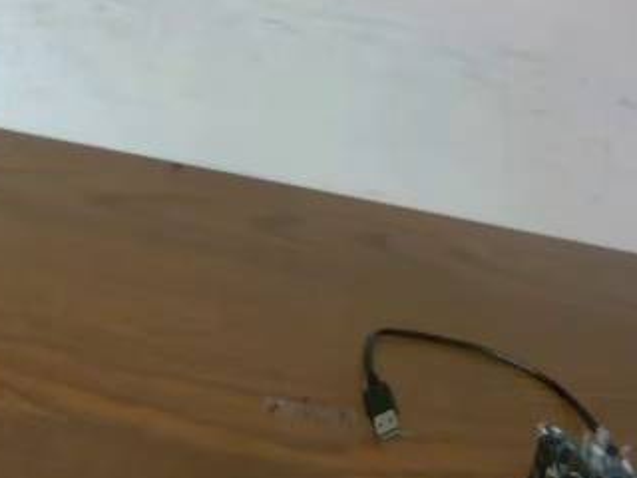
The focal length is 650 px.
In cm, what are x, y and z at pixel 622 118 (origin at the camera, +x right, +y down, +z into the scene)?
(25.6, -10.2, 62.3)

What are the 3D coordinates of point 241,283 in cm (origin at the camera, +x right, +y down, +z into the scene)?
(-5.4, 3.1, 45.3)

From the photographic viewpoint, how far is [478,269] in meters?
0.562

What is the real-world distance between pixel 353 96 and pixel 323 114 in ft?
0.098

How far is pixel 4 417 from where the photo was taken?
291mm

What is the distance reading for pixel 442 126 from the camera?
617 millimetres

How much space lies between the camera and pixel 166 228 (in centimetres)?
49.5

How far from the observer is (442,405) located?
1.296 ft

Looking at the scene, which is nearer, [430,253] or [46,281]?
[46,281]

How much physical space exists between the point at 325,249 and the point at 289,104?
15.1cm

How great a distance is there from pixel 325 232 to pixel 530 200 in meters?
0.213

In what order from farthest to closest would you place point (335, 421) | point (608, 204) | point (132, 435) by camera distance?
point (608, 204)
point (335, 421)
point (132, 435)

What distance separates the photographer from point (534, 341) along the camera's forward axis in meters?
0.484

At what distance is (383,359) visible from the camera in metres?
0.418

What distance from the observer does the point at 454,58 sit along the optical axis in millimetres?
590

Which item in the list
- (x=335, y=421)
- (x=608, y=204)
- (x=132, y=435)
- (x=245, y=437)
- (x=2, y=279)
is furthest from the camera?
(x=608, y=204)

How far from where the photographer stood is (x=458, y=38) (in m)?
0.583

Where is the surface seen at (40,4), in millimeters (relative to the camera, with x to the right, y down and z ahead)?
(-242, -206, 540)

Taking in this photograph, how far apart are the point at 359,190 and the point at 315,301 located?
0.206 meters

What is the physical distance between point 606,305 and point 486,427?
0.736 feet

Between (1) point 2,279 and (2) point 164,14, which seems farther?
(2) point 164,14

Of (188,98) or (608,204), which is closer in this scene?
(188,98)

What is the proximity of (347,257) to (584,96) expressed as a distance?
257 millimetres
